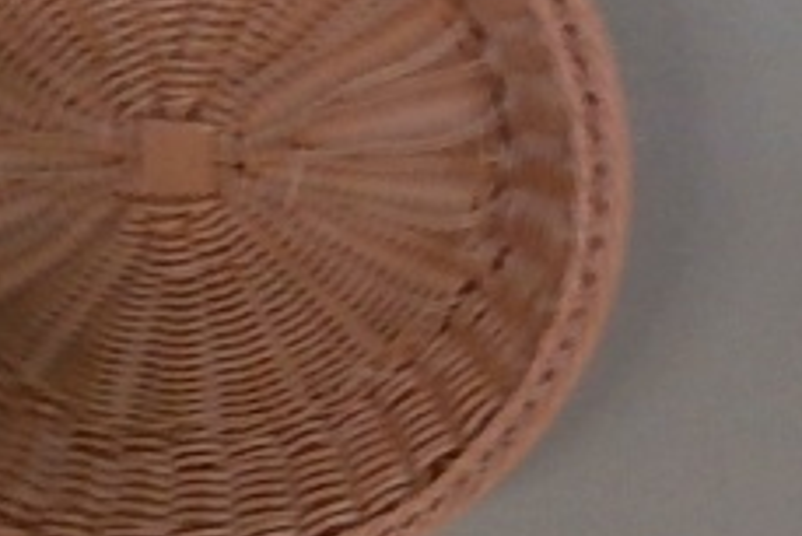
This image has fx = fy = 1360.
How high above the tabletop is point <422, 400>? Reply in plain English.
Measured up from the tabletop, point <422, 400> is at 28 millimeters.
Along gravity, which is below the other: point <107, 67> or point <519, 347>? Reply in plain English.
Of point <107, 67> and point <519, 347>, point <107, 67> is lower.
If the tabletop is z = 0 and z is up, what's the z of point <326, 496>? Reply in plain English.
Point <326, 496> is 40 millimeters above the tabletop.
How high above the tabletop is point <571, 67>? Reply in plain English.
Measured up from the tabletop, point <571, 67> is at 58 millimeters.
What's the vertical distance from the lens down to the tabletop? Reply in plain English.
The lens's height over the tabletop is 462 millimeters.
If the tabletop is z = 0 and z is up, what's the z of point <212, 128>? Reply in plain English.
Point <212, 128> is 17 millimeters above the tabletop.
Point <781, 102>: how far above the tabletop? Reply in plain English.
Relative to the tabletop, the height of point <781, 102> is 0 millimeters.
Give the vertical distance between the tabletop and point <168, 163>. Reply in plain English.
Point <168, 163> is 16 millimeters above the tabletop.
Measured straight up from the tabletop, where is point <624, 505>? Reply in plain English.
Point <624, 505> is 0 millimeters above the tabletop.
